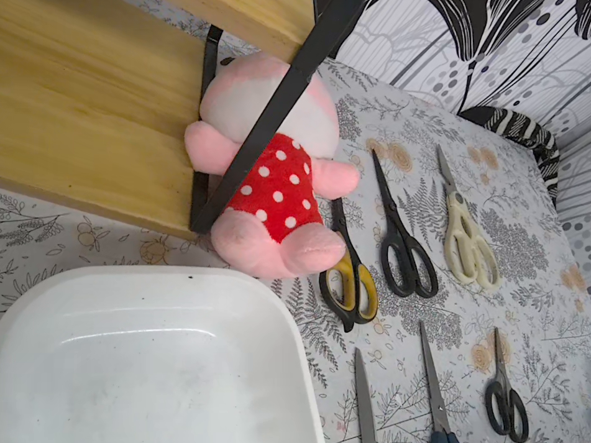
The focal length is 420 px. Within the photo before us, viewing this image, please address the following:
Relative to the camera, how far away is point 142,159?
1.054 feet

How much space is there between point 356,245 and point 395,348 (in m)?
0.102

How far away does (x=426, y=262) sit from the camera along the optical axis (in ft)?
1.517

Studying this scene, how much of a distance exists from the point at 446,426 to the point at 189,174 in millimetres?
308

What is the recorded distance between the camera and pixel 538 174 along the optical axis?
76.0cm

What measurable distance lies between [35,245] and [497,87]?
26.08 inches

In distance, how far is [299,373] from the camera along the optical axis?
24.7 centimetres

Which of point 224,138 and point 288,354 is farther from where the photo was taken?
point 224,138

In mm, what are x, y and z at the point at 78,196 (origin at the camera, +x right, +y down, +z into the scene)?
(-146, -15, 281)

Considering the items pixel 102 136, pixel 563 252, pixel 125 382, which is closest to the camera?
pixel 125 382

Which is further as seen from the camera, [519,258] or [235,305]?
[519,258]

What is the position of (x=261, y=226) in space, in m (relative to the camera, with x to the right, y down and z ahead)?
(-0.024, 0.004, 0.292)

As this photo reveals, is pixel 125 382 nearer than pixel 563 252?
Yes

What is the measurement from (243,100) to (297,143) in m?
0.050

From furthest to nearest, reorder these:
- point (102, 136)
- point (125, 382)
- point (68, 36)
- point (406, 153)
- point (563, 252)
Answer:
point (563, 252), point (406, 153), point (68, 36), point (102, 136), point (125, 382)

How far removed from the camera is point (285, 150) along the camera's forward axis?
324 millimetres

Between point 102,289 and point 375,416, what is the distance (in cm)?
24.6

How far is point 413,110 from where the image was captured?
61.6 cm

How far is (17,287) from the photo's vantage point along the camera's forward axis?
246 millimetres

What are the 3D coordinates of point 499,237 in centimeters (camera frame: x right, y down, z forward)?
(28.1, 2.3, 59.1)

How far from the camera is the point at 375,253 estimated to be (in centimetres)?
43.7

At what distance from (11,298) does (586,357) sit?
67.0 centimetres

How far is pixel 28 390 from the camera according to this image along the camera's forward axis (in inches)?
8.61
